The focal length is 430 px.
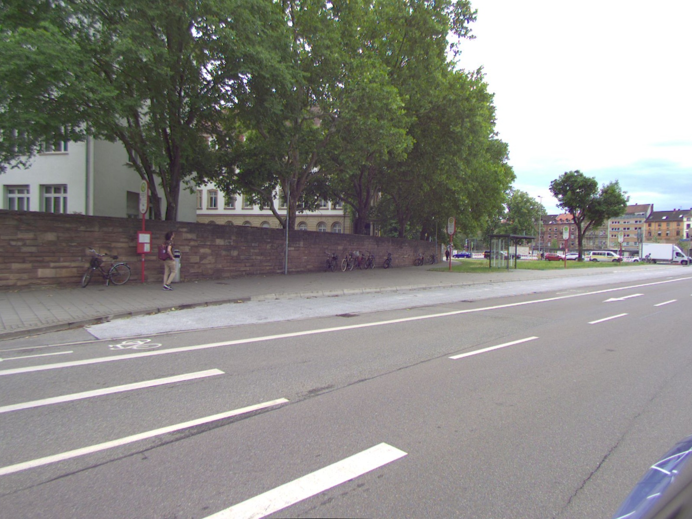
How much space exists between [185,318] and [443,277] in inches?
604

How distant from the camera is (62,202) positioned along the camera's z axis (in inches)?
841

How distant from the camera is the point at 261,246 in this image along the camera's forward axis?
19.9m

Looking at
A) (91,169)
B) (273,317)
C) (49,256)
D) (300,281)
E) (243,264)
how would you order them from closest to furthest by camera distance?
(273,317) < (49,256) < (300,281) < (243,264) < (91,169)

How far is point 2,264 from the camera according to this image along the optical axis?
1172 cm

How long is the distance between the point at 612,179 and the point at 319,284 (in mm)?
49876

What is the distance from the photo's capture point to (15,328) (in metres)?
7.48

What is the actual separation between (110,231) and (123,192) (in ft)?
33.6

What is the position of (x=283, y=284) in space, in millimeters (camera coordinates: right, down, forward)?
(-2422, 914, 16397)

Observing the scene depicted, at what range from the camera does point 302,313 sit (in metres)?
11.3

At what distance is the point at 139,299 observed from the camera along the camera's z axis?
37.5 feet

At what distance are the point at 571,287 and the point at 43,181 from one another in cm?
2715

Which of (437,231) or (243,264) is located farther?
(437,231)

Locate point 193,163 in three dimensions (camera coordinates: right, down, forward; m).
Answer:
(-6.95, -4.21, 19.15)

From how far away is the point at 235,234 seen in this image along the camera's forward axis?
61.1 feet

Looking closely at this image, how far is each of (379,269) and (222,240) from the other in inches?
473

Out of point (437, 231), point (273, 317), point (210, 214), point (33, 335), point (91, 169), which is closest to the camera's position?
point (33, 335)

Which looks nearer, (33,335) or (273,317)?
(33,335)

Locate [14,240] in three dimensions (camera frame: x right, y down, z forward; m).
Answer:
(-9.64, -0.53, 11.93)

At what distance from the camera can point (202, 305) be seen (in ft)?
38.2

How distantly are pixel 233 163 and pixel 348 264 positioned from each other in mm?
9694

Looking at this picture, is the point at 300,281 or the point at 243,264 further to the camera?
the point at 243,264

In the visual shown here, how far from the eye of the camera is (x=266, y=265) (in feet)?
66.6
